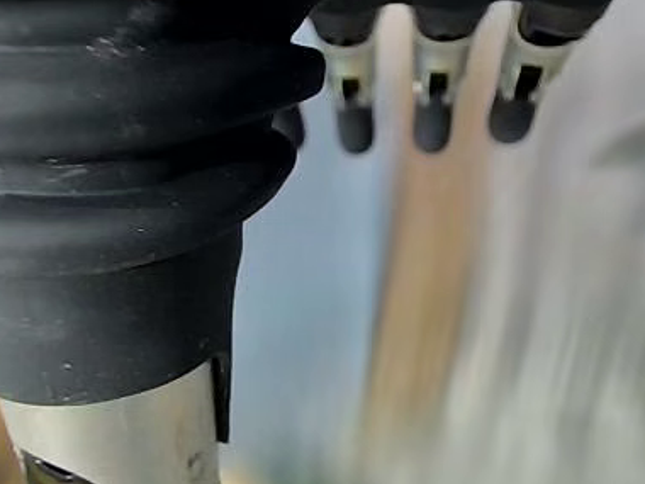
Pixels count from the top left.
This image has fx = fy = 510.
> What's the z-distance of the spot at pixel [61, 454] from the camera? [inches] Tell me briefly.
3.2 in, roughly.
> Which is nearest the camera out of the spot at pixel [155, 401] and the spot at pixel [537, 31]? Answer in a sentence.
The spot at pixel [155, 401] is in front.
> Is the spot at pixel [39, 191] or the spot at pixel [229, 287] the nearer one? Tell me briefly.
Looks like the spot at pixel [39, 191].
> If I drew a straight line from the spot at pixel [229, 287] to the spot at pixel [19, 315], how long would it be? [inches] Tell me briefly.
Best guess: 1.1 in.
